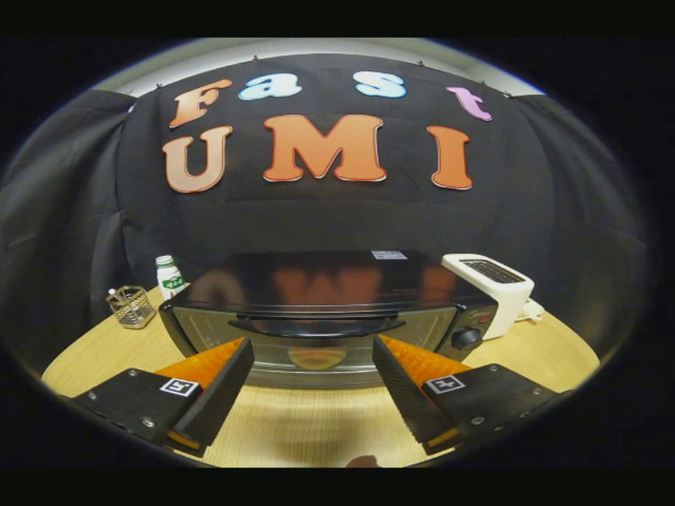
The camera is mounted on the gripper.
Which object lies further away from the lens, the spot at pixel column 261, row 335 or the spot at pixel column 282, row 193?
The spot at pixel column 282, row 193.
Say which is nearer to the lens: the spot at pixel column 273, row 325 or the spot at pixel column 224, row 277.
The spot at pixel column 273, row 325.
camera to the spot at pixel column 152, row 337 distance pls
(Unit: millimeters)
323 mm.
